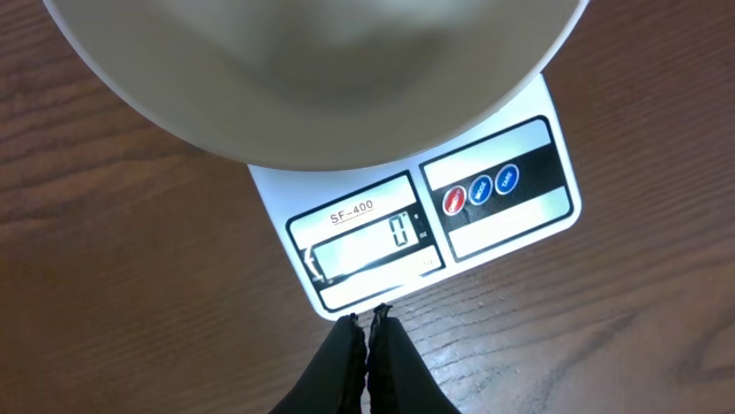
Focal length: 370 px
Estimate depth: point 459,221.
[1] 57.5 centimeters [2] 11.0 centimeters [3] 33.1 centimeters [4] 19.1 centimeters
[4] 19.1 centimeters
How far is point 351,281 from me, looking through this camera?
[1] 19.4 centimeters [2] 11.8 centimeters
[1] 19.4 centimeters
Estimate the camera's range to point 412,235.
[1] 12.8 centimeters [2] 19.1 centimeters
[2] 19.1 centimeters
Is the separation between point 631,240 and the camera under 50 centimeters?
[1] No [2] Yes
[2] Yes
